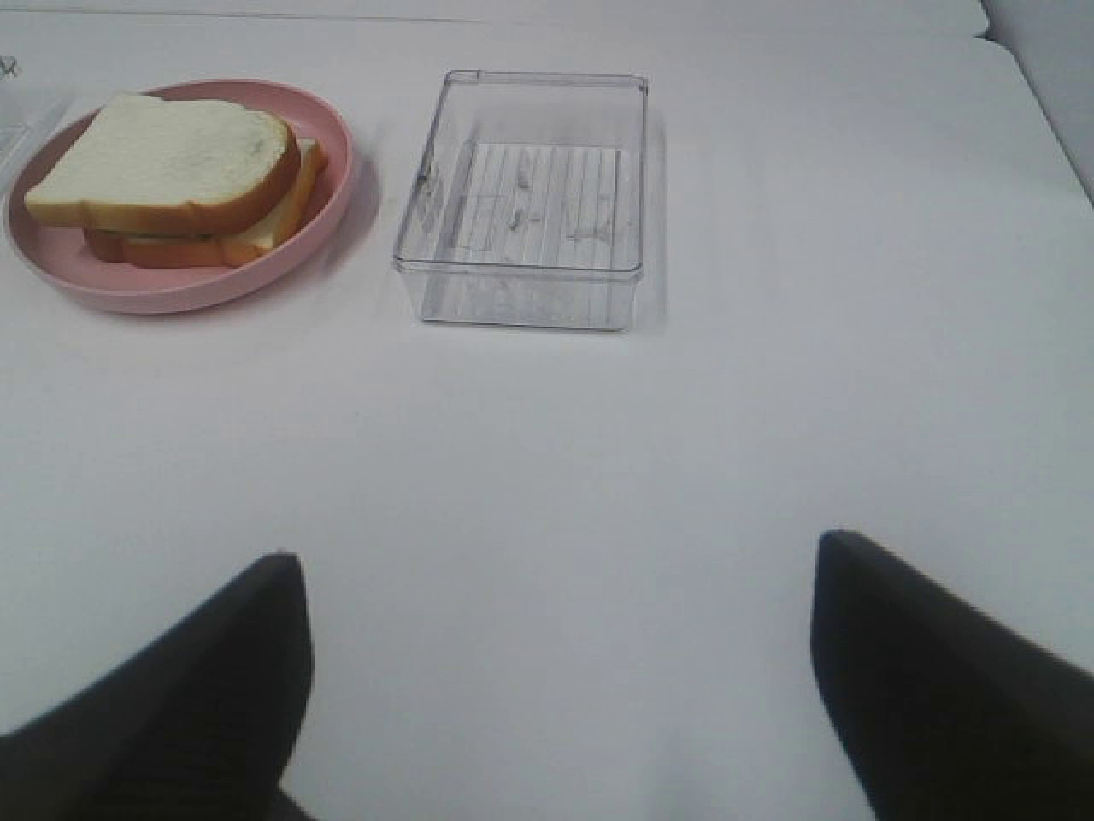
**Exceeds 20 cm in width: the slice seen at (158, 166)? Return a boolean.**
false

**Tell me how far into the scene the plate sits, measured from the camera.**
~50.7 cm

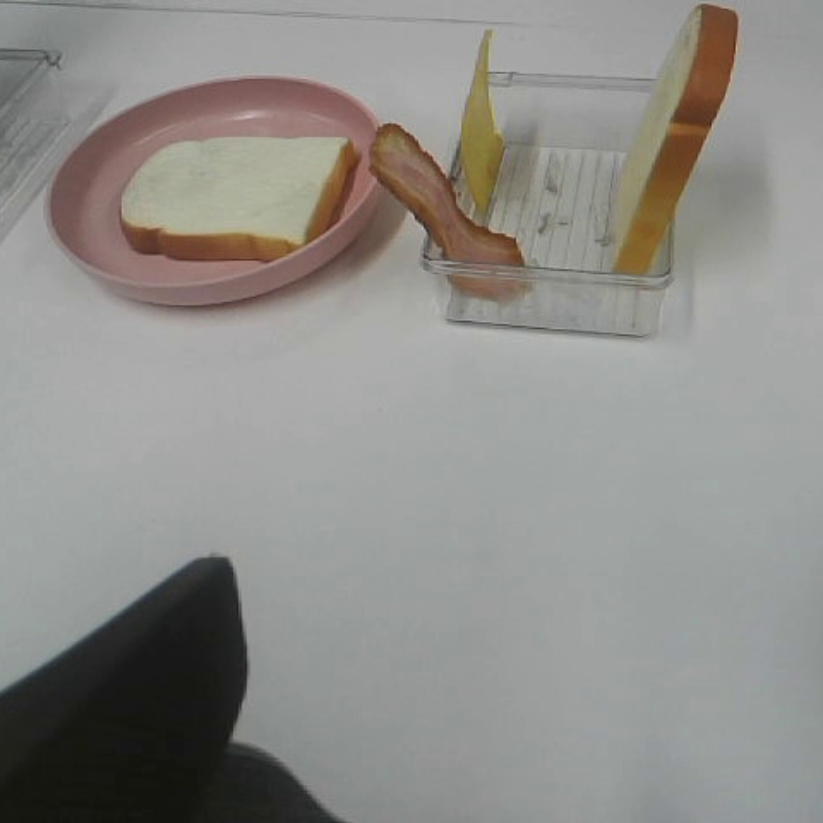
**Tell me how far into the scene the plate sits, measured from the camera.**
~60.1 cm

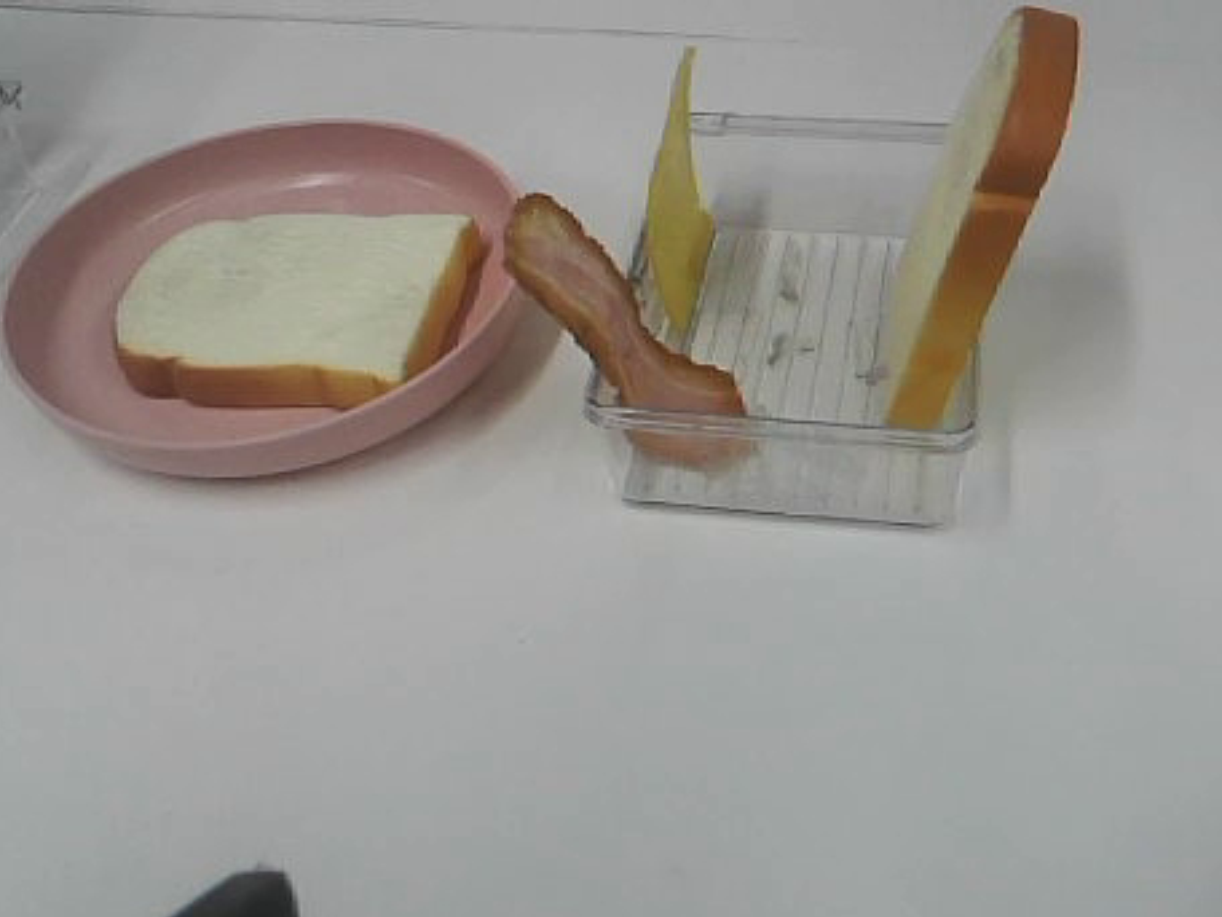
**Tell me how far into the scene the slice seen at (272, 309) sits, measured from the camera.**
~51.7 cm

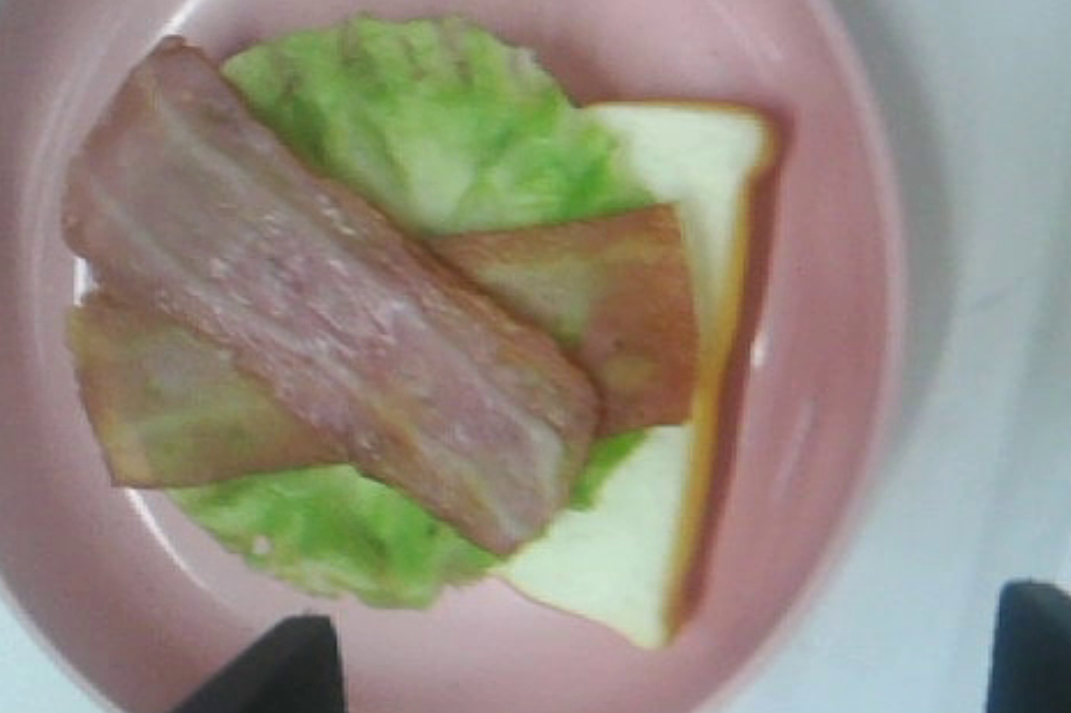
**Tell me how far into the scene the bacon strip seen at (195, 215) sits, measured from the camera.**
~22.6 cm

